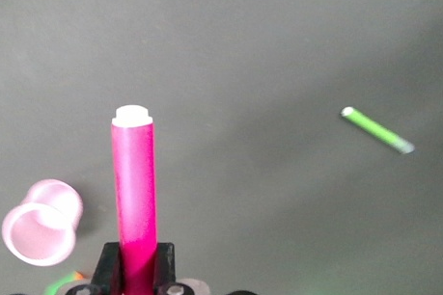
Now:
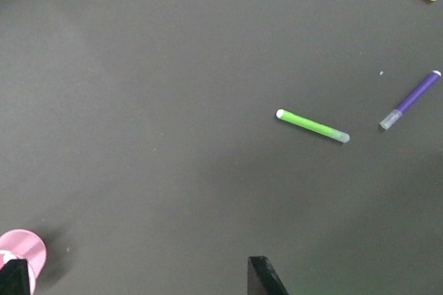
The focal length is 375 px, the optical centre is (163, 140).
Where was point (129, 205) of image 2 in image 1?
[171, 176]
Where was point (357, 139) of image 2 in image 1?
[419, 151]
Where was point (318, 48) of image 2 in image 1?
[405, 48]
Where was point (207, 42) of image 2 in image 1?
[290, 20]
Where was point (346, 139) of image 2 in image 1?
[408, 150]
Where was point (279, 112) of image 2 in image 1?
[346, 110]
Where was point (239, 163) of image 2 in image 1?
[292, 154]
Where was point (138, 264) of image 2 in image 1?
[168, 234]
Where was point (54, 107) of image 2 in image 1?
[113, 62]
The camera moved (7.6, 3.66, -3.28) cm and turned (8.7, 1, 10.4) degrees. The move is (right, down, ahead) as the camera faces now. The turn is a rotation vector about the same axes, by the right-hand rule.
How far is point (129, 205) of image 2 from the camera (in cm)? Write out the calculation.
Same point in image 1: (171, 176)
Lens distortion: small
With the camera's turn undone = (171, 176) rotated by (-8.7, -1, -10.4) degrees = (176, 233)
Disparity in x = 176 − 129 = 47 px
Pixels from centre = 176 − 163 = 13 px
Depth = (focal length × move right − pixels from centre × move ahead) / disparity = (375 × 7.6 − 13 × (-3.28)) / 47 = (2850 − (-42.64)) / 47 = 2892.64 / 47 = 61.5 cm
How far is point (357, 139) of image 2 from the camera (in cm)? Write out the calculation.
Same point in image 1: (419, 151)
Lens distortion: small
With the camera's turn undone = (419, 151) rotated by (-8.7, -1, -10.4) degrees = (414, 162)
Disparity in x = 414 − 357 = 57 px
Pixels from centre = 414 − 163 = 251 px
Depth = (focal length × move right − pixels from centre × move ahead) / disparity = (375 × 7.6 − 251 × (-3.28)) / 57 = (2850 − (-823.28)) / 57 = 3673.28 / 57 = 64.4 cm
